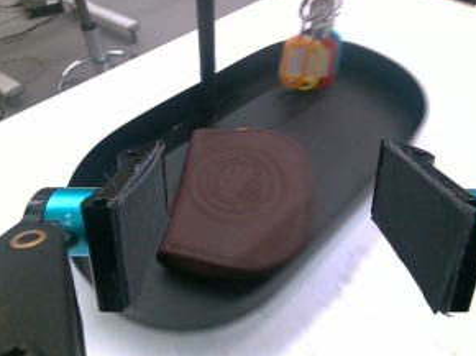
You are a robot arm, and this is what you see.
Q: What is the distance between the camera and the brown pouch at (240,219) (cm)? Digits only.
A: 20.7
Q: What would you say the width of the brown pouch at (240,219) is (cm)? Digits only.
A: 8.4
